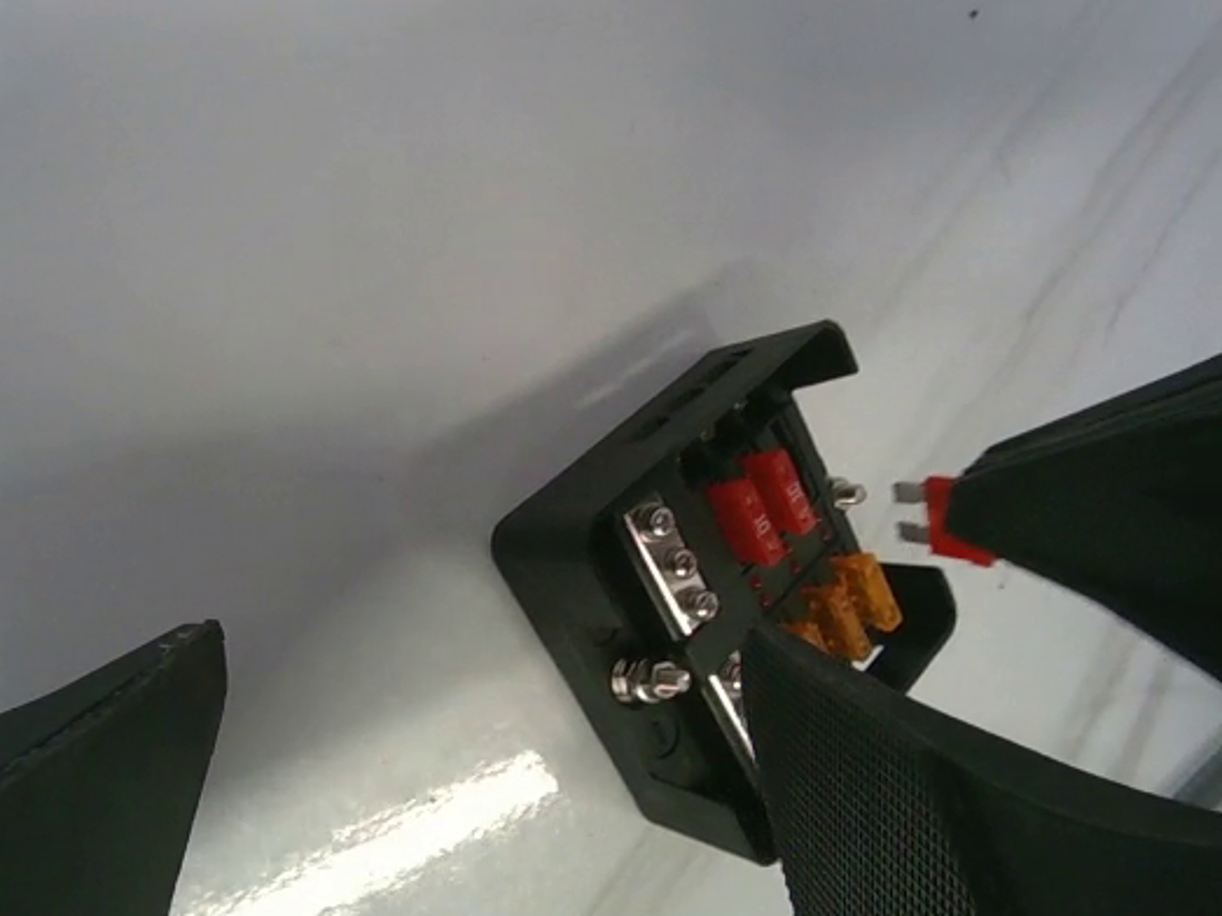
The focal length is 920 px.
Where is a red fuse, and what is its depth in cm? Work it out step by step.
Location: (769, 468)
Edge pixels: (763, 454), (806, 532)
Size in pixels = sqrt((806 - 763)^2 + (532 - 454)^2) = 89 px
Physical size: about 1.9 cm
Distance = focal length * physical size / size in pixels = 920 * 1.9 / 89 = 19.6 cm
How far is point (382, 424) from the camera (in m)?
0.179
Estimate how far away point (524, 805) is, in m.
0.195
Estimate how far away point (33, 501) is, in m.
0.146
